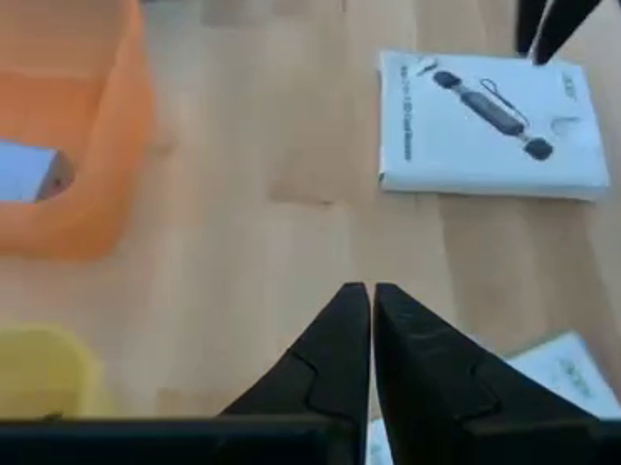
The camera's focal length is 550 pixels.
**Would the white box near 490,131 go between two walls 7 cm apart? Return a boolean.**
false

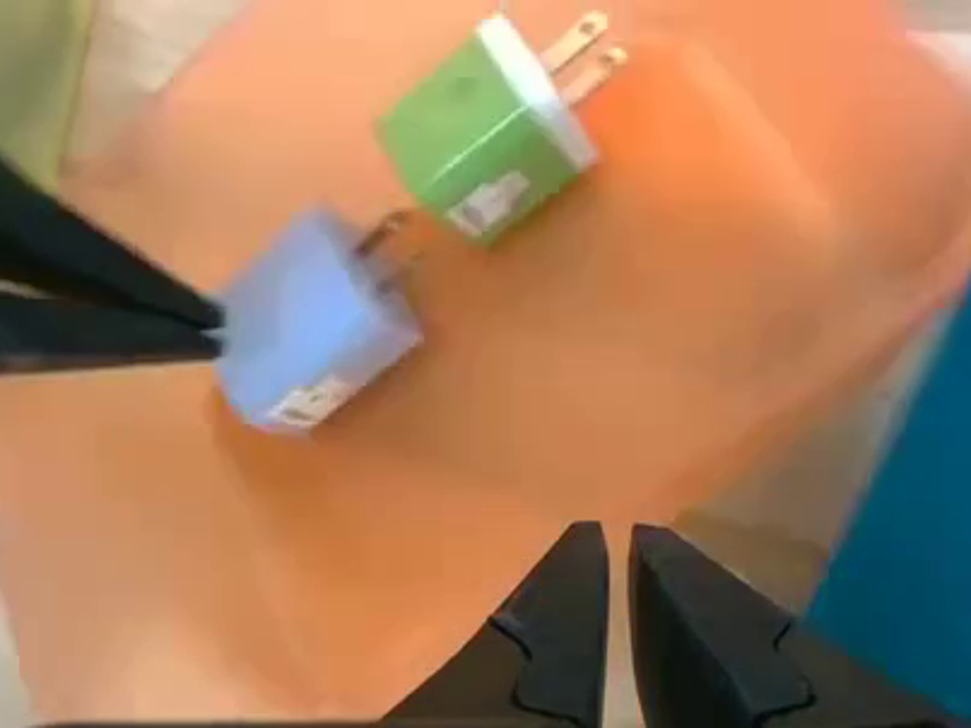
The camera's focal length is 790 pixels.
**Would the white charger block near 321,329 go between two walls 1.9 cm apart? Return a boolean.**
false

